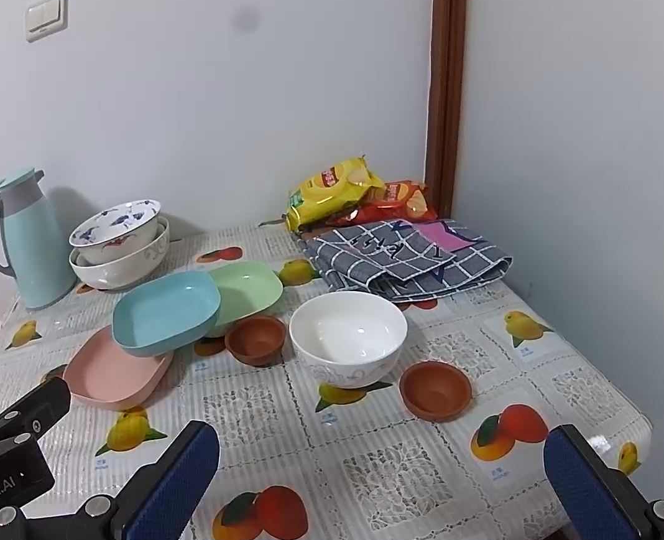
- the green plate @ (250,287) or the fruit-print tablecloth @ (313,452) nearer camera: the fruit-print tablecloth
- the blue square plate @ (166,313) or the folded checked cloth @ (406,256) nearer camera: the blue square plate
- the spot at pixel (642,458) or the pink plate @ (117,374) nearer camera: the spot at pixel (642,458)
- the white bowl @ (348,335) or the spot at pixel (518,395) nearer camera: the spot at pixel (518,395)
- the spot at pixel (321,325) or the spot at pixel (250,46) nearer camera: the spot at pixel (321,325)
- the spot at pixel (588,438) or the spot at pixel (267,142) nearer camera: the spot at pixel (588,438)
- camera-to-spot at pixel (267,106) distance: 69.9 cm
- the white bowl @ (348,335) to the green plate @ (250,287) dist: 19.6 cm
